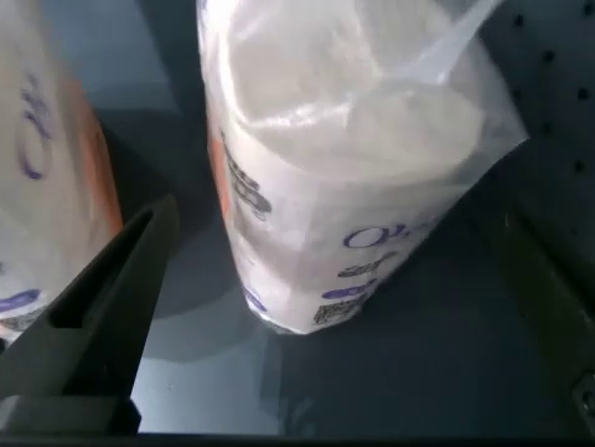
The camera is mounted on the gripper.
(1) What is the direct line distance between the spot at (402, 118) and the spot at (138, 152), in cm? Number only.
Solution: 22.5
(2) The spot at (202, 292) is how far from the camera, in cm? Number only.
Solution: 23.0
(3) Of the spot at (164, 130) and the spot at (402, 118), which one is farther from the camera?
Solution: spot at (164, 130)
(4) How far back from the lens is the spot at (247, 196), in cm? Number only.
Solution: 12.5
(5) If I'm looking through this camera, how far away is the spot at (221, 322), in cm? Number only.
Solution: 22.4
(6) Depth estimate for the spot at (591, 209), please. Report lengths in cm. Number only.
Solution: 19.2
